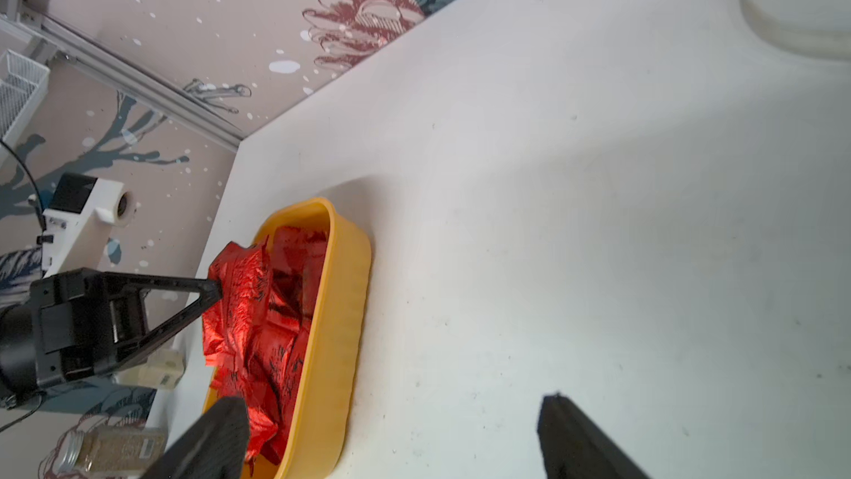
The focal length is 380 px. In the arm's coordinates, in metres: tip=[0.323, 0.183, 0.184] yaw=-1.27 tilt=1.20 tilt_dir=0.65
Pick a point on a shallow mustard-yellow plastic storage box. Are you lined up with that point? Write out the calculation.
Shallow mustard-yellow plastic storage box: pixel (322, 405)
Going straight down, the gripper lands at: (601, 450)
Offset right in the picture ≈ -0.189 m
Offset up in the picture ≈ 0.030 m
Picture right, in the arm's axes = (cos(yaw), sin(yaw)) = (cos(-1.27), sin(-1.27)) = (0.296, -0.955)
Picture up, in the arm's axes = (-sin(yaw), cos(yaw)) = (0.955, 0.296)
Move = offset right × picture right + offset up × picture up = -0.189 × (0.296, -0.955) + 0.030 × (0.955, 0.296) = (-0.027, 0.189) m
New position = tip + move = (0.323, 0.183) + (-0.027, 0.189) = (0.296, 0.372) m
Length of the move = √((-0.027)² + 0.189²) = 0.191 m
Lined up (within 0.02 m)? 0.191 ≥ 0.02, so no
